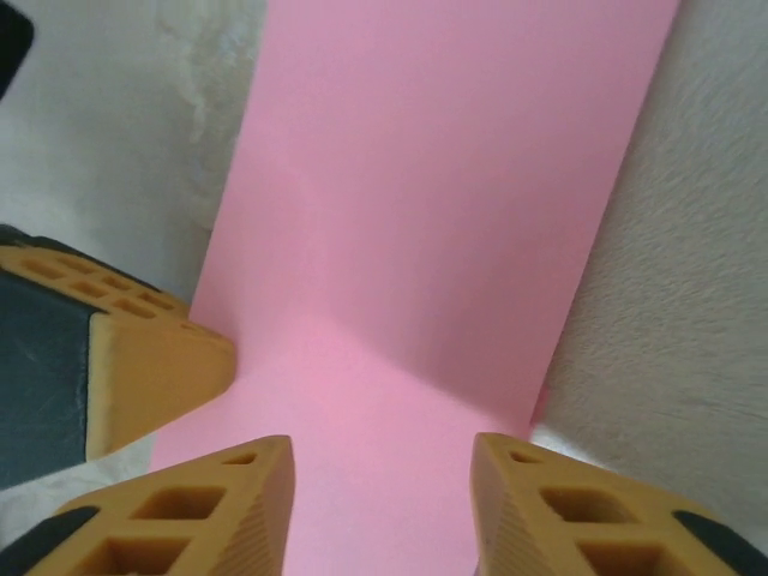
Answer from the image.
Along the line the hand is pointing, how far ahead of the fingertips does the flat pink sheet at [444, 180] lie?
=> approx. 1.4 in
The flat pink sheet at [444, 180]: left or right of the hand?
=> right
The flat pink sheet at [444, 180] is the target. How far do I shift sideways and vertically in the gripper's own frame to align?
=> right: 0.5 in / up: 1.8 in
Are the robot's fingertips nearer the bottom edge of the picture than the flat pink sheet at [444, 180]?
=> yes
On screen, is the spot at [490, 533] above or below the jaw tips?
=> below
